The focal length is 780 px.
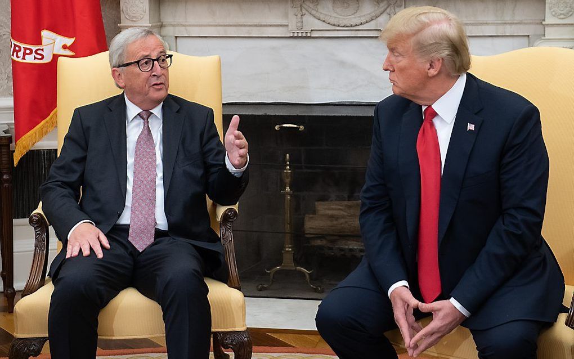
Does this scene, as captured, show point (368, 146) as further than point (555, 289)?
Yes

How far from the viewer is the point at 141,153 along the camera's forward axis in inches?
101

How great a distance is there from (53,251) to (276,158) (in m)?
1.23

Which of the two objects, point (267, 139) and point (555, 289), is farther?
point (267, 139)

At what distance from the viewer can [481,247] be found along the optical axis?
2.09 meters

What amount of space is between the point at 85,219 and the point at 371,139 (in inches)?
66.9

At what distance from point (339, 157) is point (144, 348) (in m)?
1.32

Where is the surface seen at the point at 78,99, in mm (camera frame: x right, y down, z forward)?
(-763, -291, 2852)

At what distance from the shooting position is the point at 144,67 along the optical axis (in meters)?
2.59

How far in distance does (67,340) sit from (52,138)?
1845 millimetres

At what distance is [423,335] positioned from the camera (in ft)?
6.48

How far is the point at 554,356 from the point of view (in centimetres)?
195

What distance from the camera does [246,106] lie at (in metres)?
3.90

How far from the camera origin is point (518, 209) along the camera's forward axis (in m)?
2.02

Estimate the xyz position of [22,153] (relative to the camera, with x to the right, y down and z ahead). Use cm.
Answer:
(-119, -12, 350)

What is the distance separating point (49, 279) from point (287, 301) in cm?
145

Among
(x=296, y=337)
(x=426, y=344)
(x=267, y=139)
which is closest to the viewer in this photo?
(x=426, y=344)

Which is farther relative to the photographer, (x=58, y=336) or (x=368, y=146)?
(x=368, y=146)

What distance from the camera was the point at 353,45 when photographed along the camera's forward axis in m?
3.88

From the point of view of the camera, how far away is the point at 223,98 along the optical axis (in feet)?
13.1

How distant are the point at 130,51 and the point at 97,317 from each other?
0.90m

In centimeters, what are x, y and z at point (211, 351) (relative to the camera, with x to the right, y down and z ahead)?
(-30, 68, 308)

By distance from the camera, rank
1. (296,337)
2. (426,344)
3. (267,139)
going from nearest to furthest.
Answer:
(426,344), (296,337), (267,139)
